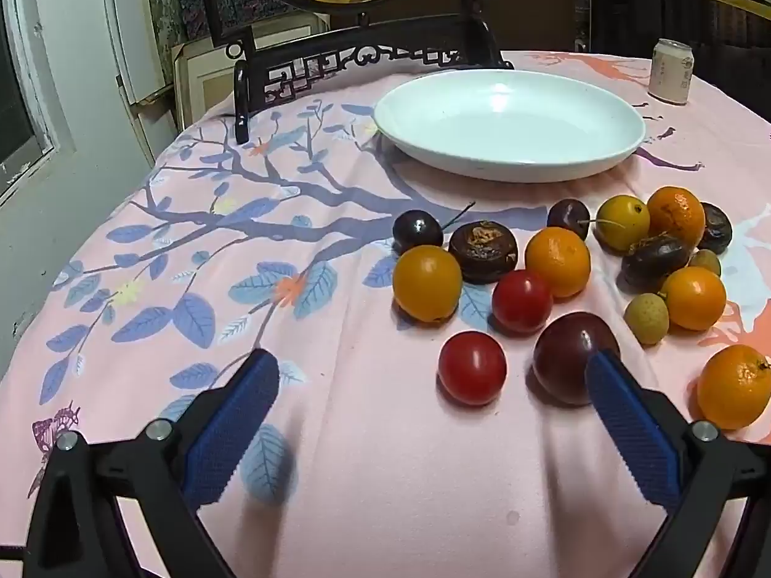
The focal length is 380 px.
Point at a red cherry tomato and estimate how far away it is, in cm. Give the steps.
Position in the image: (473, 362)
Edge pixels: (440, 354), (504, 380)
Span in pixels = sqrt((504 - 440)**2 + (380 - 354)**2) = 69 px
Real span ~ 2.9 cm
Distance from the camera = focal length * real span / span in pixels = 380 * 2.9 / 69 = 16.0 cm
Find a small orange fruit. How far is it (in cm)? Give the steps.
Position in the image: (558, 256)
Edge pixels: (534, 235), (585, 285)
Span in pixels = sqrt((585 - 534)**2 + (285 - 235)**2) = 71 px
Real span ~ 3.8 cm
Distance from the camera = focal length * real span / span in pixels = 380 * 3.8 / 71 = 20.3 cm
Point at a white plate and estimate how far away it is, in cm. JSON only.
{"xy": [507, 125], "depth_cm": 36.6}
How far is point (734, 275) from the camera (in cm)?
19.6
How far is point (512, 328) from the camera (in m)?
0.178
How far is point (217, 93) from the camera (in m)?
1.161
